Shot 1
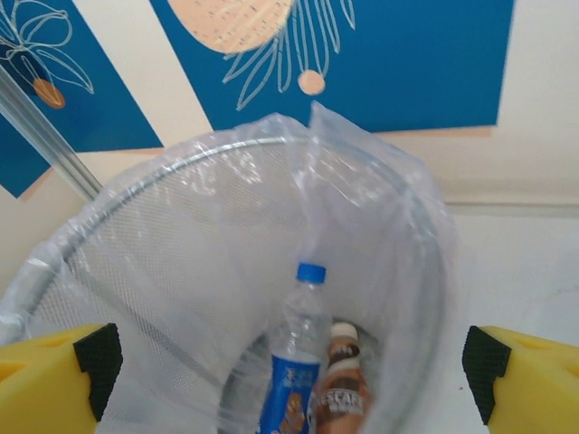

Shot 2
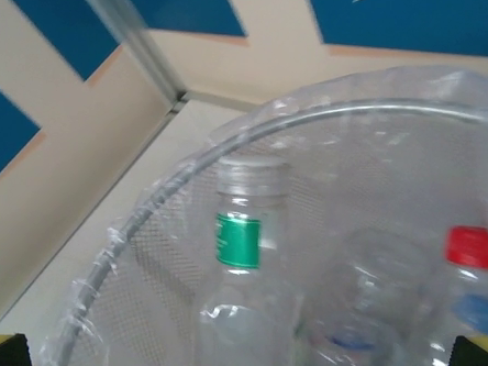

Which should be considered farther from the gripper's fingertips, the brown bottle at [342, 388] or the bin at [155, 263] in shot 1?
the brown bottle
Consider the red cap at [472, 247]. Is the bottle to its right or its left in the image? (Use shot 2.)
left
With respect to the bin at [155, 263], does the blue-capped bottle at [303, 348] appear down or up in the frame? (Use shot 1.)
down
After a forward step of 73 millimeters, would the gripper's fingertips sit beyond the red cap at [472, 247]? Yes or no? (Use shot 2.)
no
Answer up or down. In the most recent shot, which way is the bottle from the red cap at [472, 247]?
down
